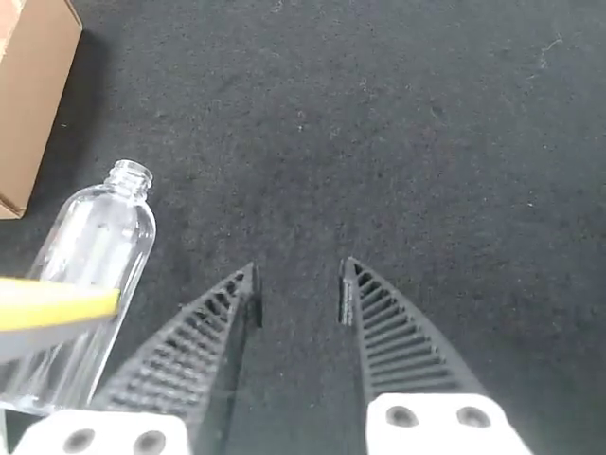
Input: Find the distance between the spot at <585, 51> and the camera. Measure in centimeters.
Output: about 23.5 cm
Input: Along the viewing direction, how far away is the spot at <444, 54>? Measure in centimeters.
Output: about 24.4 cm
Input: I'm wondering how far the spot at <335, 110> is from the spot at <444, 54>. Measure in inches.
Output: about 2.8 in
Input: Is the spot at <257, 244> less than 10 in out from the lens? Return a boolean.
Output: true
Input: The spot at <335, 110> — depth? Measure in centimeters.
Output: about 23.4 cm
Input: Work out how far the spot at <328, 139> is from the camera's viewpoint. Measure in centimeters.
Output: about 22.6 cm
